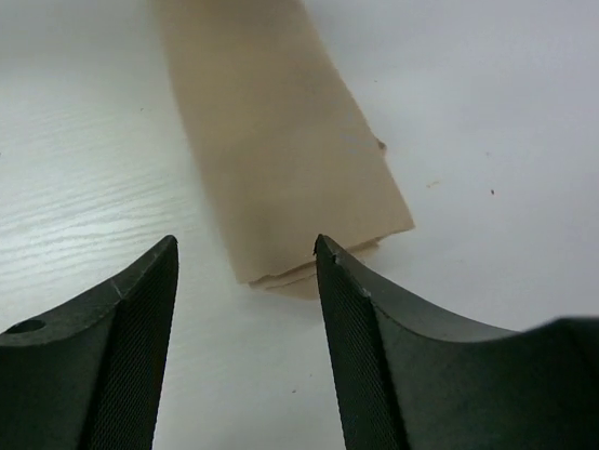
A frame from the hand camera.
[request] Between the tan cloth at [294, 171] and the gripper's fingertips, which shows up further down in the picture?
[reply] the gripper's fingertips
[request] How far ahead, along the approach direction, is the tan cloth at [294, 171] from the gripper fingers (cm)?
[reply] 7.2
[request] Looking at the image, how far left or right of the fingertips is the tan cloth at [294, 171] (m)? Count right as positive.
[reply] 0.025
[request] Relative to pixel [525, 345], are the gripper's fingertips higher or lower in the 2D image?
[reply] higher
